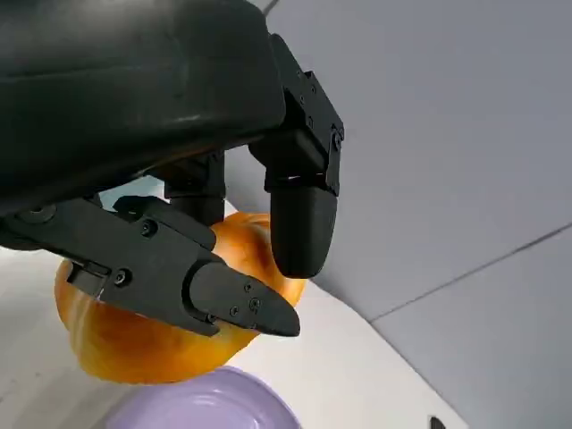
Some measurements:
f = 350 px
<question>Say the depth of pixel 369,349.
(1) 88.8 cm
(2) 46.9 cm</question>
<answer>2</answer>
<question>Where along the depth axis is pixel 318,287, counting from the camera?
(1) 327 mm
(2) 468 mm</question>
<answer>2</answer>
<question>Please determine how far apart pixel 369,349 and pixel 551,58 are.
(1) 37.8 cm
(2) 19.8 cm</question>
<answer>1</answer>
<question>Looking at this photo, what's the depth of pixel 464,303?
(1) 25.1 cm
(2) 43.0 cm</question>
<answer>2</answer>
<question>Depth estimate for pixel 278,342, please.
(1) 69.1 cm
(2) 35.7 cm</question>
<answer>2</answer>
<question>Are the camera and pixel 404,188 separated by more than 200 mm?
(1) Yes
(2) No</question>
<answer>1</answer>
